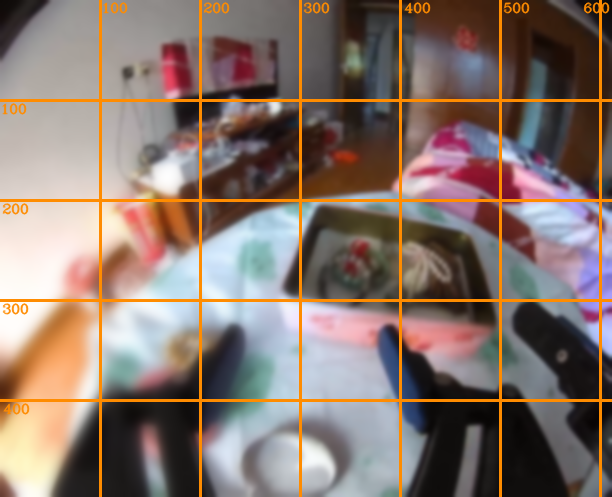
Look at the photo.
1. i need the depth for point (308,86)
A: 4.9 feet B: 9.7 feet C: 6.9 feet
C: 6.9 feet
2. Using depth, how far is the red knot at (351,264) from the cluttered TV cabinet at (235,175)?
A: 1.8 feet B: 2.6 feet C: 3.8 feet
C: 3.8 feet
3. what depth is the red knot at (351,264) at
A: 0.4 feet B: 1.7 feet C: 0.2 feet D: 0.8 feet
D: 0.8 feet
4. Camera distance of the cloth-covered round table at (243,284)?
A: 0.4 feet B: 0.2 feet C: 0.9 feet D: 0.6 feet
C: 0.9 feet
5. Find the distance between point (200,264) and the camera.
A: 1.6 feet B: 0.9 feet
B: 0.9 feet
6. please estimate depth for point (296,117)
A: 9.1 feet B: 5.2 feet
B: 5.2 feet
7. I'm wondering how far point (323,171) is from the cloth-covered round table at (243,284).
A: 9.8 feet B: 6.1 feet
B: 6.1 feet
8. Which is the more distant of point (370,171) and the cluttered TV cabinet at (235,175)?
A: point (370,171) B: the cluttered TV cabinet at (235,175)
A: point (370,171)
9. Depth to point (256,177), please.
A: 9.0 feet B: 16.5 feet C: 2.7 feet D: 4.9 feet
D: 4.9 feet
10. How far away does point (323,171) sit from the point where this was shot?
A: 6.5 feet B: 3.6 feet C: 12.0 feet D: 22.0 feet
A: 6.5 feet
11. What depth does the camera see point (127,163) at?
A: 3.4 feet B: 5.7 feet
A: 3.4 feet
